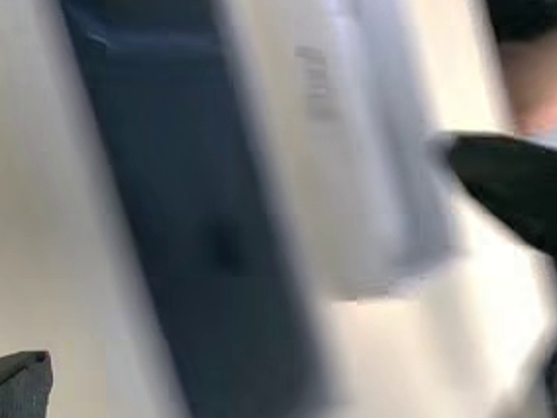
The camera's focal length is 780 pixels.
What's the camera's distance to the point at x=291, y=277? around 0.271 metres
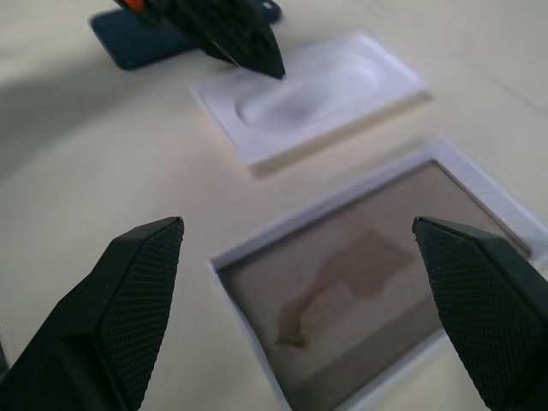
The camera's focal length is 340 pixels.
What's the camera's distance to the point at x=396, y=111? around 0.253 metres
